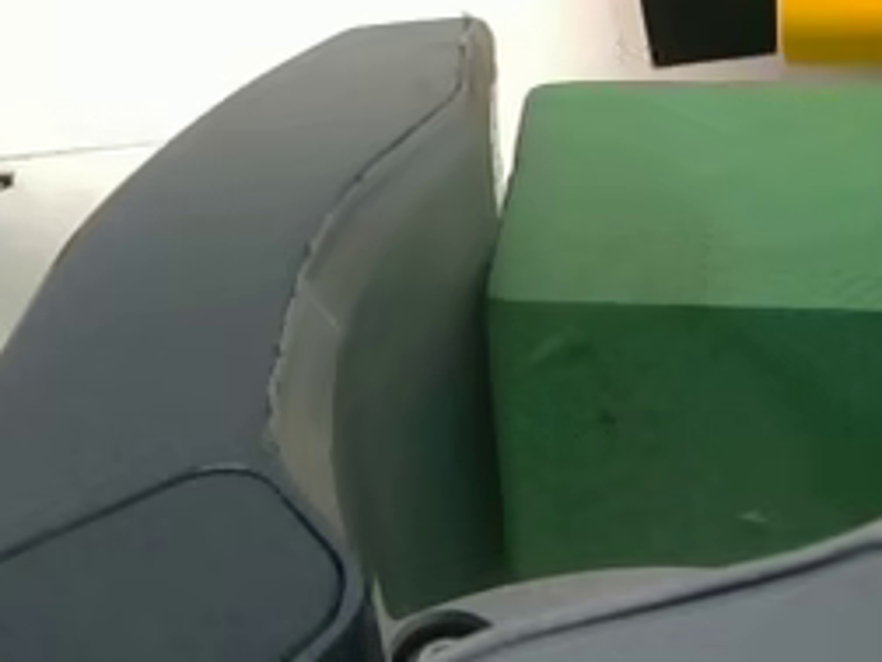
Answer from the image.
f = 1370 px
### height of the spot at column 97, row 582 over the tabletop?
201 millimeters

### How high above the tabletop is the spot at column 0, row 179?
0 millimeters

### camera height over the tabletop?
247 millimeters

